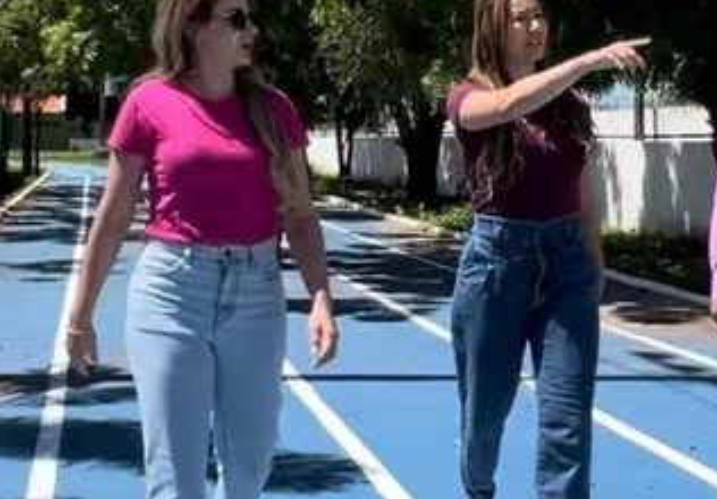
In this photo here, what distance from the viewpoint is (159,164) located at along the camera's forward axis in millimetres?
3976

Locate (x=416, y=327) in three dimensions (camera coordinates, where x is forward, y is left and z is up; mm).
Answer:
(12153, -458, -619)

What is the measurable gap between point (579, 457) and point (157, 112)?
156cm

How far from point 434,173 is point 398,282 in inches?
608

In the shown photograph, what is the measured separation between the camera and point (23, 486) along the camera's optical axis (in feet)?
21.3

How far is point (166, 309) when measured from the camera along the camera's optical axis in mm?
3937

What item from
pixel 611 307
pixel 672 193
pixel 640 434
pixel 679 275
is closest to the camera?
pixel 640 434

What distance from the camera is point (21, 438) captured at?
297 inches

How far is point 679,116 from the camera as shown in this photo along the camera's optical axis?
3331cm

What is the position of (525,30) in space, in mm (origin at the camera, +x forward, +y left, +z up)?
(4568, -496, 651)

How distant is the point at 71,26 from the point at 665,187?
8.70 metres

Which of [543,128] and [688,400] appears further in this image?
[688,400]

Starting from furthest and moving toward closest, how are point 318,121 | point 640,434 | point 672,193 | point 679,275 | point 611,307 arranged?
1. point 318,121
2. point 672,193
3. point 679,275
4. point 611,307
5. point 640,434

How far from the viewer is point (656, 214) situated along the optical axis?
70.7 feet

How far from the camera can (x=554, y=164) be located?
4.56 m

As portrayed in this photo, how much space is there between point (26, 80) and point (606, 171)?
9363mm

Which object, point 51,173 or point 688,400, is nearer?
point 688,400

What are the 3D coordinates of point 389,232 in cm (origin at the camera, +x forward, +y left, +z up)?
(2434, -49, 27)

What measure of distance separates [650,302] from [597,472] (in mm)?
7498

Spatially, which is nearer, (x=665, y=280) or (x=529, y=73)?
(x=529, y=73)

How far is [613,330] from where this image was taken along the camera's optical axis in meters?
12.0

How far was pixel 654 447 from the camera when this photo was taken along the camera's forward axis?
7224mm

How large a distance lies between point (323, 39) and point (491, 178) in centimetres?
2249
